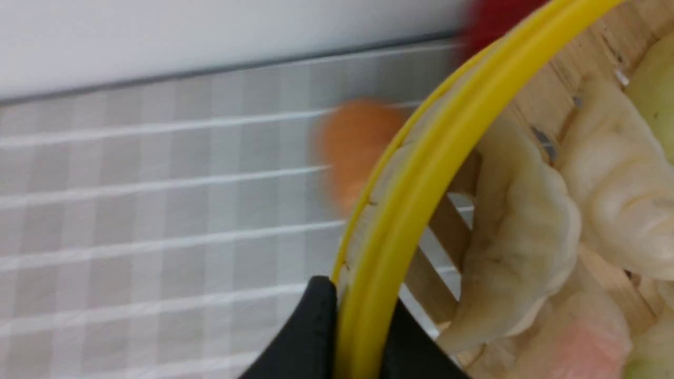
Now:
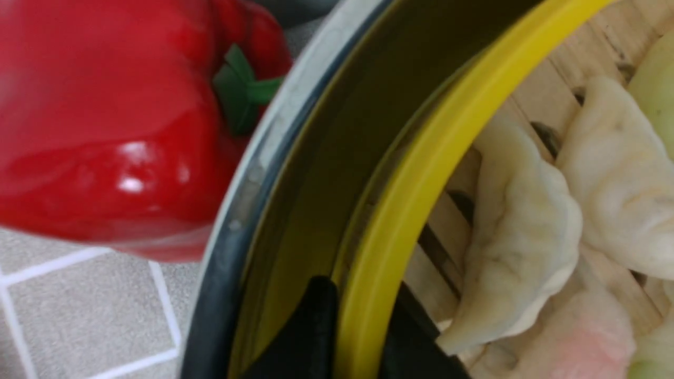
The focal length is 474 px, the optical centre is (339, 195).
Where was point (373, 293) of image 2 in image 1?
moved
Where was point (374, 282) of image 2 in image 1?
moved
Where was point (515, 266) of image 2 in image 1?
moved
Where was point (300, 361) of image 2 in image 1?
on the gripper
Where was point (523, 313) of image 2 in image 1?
moved
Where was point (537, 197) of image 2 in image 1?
moved
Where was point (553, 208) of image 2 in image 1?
moved
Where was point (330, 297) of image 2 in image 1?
on the gripper
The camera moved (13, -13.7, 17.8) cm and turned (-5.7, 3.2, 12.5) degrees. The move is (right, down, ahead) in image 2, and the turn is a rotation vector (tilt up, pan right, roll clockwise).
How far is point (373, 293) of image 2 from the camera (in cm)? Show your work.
In image 1: it moved, so can't triangulate
Estimated depth: about 7.9 cm
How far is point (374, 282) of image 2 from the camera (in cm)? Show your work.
In image 1: it moved, so can't triangulate
Estimated depth: about 7.9 cm
